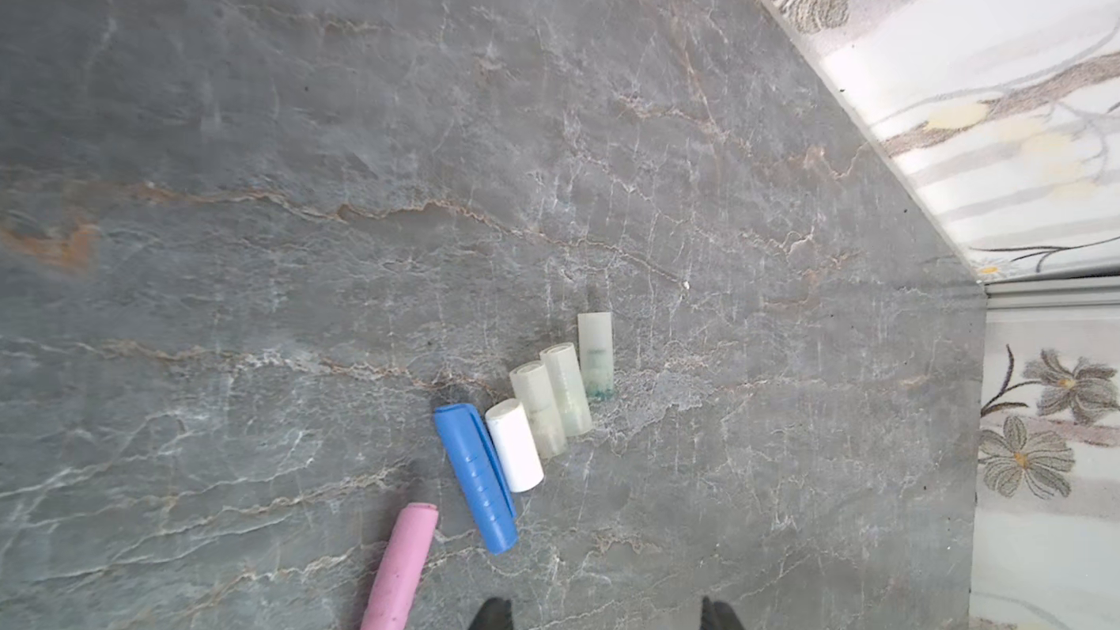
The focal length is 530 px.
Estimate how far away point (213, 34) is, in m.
0.155
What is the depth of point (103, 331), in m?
0.138
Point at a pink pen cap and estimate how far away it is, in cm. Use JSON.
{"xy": [390, 602], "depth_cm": 17.3}
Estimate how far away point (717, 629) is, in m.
0.090
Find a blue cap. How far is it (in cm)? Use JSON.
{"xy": [459, 421], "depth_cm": 19.2}
